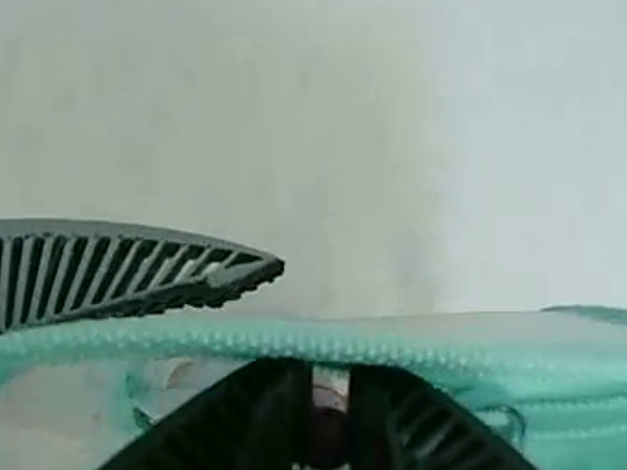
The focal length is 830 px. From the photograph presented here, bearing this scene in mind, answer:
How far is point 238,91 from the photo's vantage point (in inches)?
12.15

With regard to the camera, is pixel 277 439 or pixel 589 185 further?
pixel 589 185

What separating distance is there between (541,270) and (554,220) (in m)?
0.02

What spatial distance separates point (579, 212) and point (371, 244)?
8.2 centimetres

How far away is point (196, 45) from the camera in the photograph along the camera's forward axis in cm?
30.9

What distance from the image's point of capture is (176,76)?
1.010 feet

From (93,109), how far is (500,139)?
151mm

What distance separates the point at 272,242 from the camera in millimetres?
308

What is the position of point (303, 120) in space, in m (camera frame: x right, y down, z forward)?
(-0.004, -0.042, 0.309)

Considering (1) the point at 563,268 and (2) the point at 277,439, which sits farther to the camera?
(1) the point at 563,268

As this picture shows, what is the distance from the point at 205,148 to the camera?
30.7 cm

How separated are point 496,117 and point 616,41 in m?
0.06

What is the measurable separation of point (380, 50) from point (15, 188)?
0.463 ft

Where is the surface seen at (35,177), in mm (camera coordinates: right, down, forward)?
(-99, -20, 304)

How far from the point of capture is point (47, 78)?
1.005 feet

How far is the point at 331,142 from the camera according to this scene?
30.9 centimetres

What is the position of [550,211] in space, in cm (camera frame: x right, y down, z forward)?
(9.1, -0.9, 31.4)

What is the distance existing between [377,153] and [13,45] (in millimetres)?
136

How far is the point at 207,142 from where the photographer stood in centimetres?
30.7

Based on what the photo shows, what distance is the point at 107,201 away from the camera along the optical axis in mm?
305

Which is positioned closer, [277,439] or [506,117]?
[277,439]
